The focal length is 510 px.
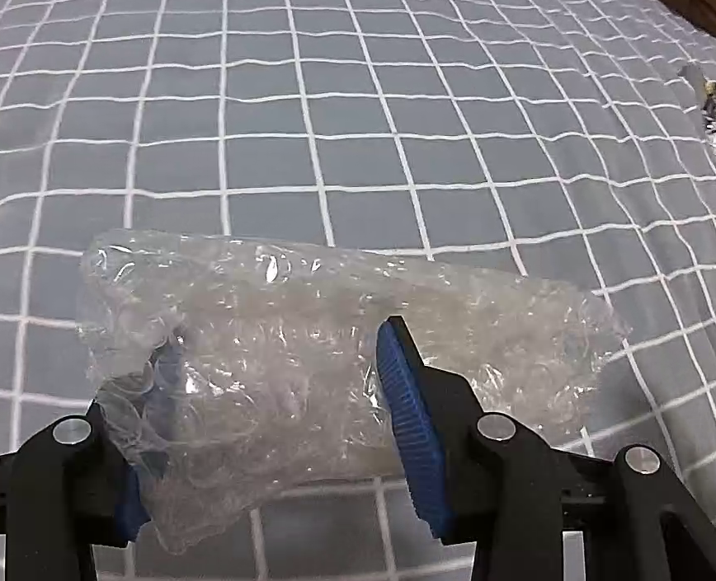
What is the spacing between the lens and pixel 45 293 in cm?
20.0

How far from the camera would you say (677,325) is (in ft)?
0.839

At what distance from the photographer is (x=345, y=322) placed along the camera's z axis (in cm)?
11.8

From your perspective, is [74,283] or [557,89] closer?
[74,283]

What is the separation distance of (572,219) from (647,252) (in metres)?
0.058

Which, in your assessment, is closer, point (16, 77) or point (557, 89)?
point (16, 77)

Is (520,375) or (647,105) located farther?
(647,105)

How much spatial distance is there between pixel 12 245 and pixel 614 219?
33.9 cm

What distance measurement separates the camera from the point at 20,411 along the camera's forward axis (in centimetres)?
17.2

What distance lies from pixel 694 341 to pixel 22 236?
0.370 meters

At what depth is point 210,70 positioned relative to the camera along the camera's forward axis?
0.958 ft

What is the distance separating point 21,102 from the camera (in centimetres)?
24.9

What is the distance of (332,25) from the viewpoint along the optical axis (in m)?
0.339

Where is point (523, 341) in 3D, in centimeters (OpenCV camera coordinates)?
(4.6, 1.5, 13.5)

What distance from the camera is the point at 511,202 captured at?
0.908 ft

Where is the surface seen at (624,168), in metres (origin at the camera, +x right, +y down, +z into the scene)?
(0.188, -0.076, 0.312)

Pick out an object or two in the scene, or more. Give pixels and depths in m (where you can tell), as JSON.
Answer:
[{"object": "clear crumpled bubble-wrap bag", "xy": [303, 358]}, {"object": "grey checked bed", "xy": [203, 69], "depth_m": 0.291}]

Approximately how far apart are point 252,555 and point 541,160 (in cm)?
26.7
